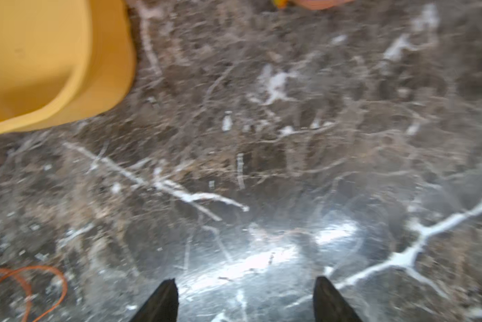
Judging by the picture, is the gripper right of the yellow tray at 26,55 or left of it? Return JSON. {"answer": "right"}
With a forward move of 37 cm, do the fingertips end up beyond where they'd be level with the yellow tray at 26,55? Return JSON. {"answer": true}
